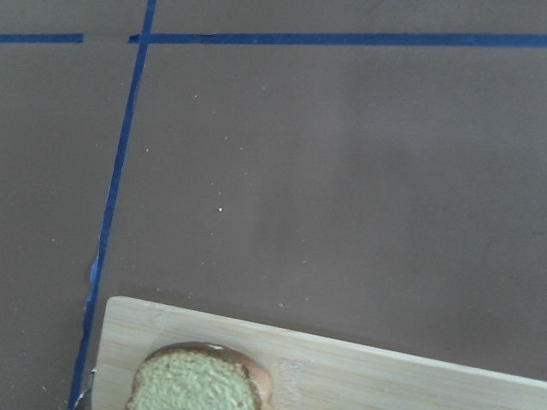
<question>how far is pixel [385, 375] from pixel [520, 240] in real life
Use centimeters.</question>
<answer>13.3 cm</answer>
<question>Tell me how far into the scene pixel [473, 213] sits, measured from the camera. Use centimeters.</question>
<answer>28.3 cm</answer>
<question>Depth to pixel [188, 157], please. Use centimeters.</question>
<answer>35.2 cm</answer>
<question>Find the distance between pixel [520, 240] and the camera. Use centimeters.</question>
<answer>27.3 cm</answer>
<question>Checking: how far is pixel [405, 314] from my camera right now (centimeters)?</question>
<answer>28.6 cm</answer>
